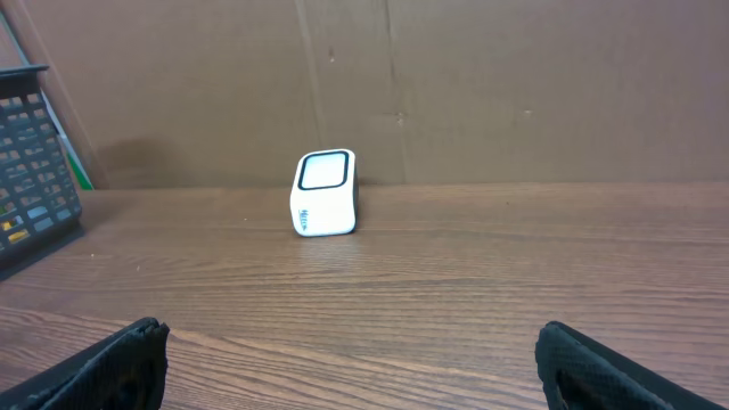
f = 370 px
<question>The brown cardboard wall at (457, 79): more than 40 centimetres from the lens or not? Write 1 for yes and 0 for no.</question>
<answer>1</answer>
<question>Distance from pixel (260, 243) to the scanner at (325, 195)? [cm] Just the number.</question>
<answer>12.2</answer>
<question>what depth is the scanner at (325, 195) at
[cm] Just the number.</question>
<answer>50.7</answer>
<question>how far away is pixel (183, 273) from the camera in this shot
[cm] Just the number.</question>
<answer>49.0</answer>
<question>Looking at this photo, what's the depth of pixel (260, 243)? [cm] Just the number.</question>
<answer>53.4</answer>
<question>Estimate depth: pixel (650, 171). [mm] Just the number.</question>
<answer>526</answer>
